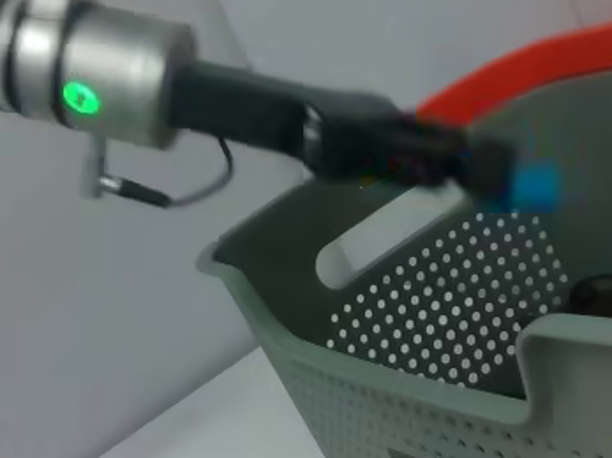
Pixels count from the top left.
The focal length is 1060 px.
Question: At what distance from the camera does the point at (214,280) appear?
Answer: 0.973 metres

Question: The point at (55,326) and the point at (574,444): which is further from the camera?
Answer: The point at (55,326)

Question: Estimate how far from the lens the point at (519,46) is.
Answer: 0.682 metres

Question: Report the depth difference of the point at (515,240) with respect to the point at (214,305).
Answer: -0.325 metres

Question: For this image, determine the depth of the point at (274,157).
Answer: 0.990 metres

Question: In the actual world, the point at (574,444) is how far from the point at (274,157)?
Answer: 0.682 metres

